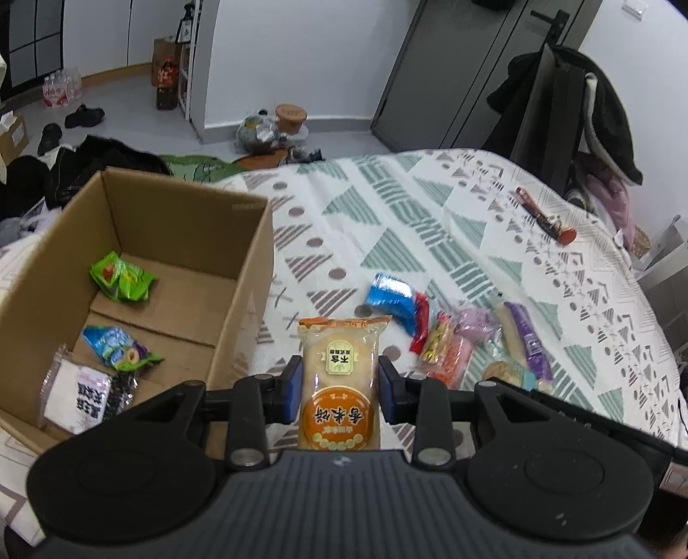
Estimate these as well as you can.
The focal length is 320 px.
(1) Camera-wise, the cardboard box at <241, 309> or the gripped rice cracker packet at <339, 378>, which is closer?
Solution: The gripped rice cracker packet
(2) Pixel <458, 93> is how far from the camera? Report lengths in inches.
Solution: 44.4 inches
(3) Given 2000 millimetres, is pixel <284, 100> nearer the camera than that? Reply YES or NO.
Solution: YES
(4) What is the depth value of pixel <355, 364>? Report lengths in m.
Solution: 0.133 metres
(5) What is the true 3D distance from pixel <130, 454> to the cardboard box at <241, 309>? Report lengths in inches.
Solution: 4.7 inches
